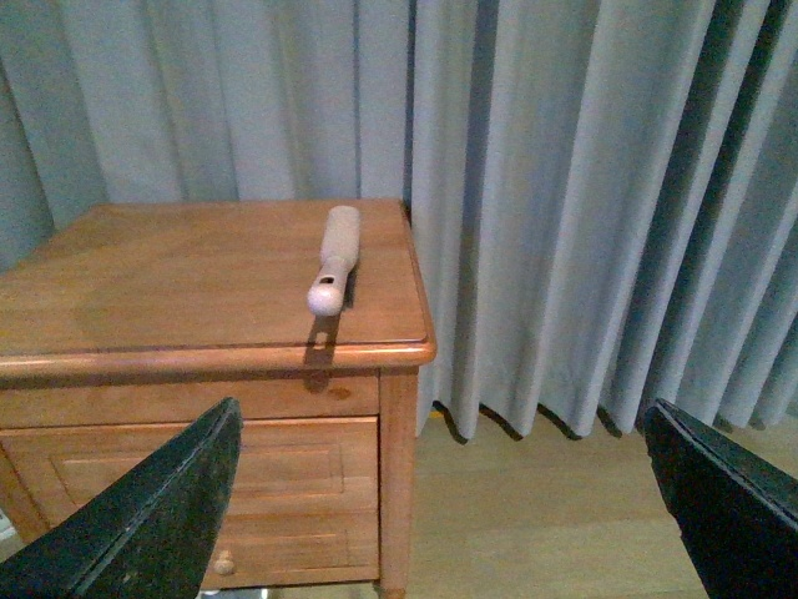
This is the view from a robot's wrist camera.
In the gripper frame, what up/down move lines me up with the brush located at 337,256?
0.115 metres down
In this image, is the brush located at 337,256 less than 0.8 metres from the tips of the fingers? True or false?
true
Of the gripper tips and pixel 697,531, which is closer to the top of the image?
the gripper tips
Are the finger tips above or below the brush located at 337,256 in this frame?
below
